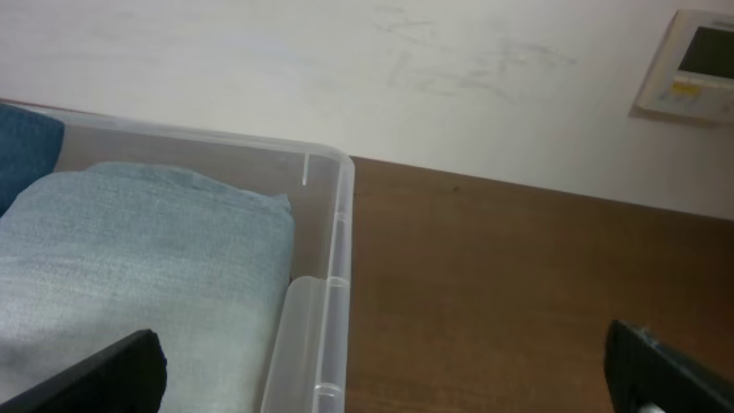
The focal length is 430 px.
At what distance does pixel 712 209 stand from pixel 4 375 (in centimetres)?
81.5

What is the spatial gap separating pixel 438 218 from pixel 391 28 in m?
0.26

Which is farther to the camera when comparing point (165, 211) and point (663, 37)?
point (663, 37)

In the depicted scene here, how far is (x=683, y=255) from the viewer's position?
1.761 feet

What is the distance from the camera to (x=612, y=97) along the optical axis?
0.57 m

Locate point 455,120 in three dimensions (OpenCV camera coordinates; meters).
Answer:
(0.127, -0.123, 0.606)

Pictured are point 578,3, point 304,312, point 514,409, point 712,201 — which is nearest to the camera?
point 304,312

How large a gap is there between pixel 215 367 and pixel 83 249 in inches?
3.29

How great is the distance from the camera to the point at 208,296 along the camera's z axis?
200mm

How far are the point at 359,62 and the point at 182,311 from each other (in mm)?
462

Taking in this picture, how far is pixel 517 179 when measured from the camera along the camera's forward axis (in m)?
0.64

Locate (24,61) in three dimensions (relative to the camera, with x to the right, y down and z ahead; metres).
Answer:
(-0.492, -0.209, 0.601)

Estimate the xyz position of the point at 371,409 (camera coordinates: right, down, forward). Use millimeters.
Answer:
(3, 133, 282)

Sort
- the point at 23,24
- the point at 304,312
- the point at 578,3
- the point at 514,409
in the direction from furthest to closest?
1. the point at 23,24
2. the point at 578,3
3. the point at 514,409
4. the point at 304,312

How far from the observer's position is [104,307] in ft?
0.59

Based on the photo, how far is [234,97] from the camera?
2.007ft

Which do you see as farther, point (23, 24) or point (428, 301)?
point (23, 24)

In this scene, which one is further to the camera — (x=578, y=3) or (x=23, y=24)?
(x=23, y=24)

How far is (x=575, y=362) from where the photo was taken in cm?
34.7

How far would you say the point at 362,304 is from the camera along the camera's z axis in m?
0.37

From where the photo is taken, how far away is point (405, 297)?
1.254 ft

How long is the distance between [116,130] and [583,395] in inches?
15.03

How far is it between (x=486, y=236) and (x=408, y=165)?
190 millimetres
